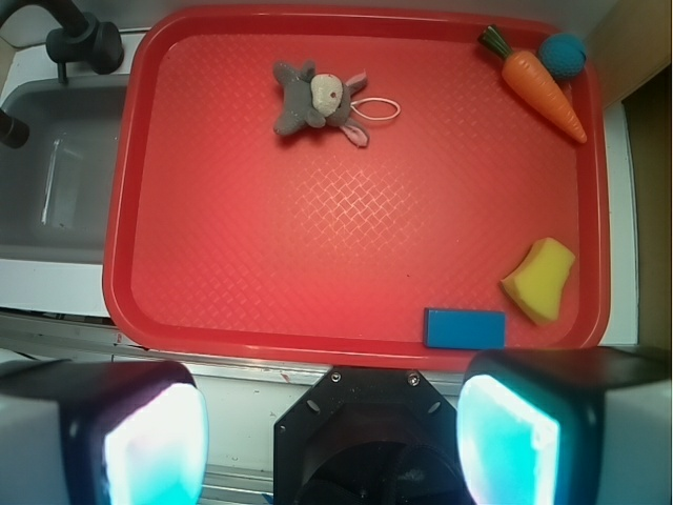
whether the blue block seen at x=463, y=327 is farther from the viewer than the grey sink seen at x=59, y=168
no
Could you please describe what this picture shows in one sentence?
A red tray beside a grey sink holds a grey plush animal, an orange carrot, a blue textured ball, a yellow sponge-like piece and a blue block, with parts of a gripper visible along the bottom edge.
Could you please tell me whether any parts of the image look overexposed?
Yes, the glowing areas at the bottom left and bottom right are very bright and washed out.
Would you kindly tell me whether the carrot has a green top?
Yes, it does.
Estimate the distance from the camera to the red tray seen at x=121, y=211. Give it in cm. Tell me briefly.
Roughly 31.1cm from the viewpoint.
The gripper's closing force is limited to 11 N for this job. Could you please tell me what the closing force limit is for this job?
The closing force limit is 11 N.
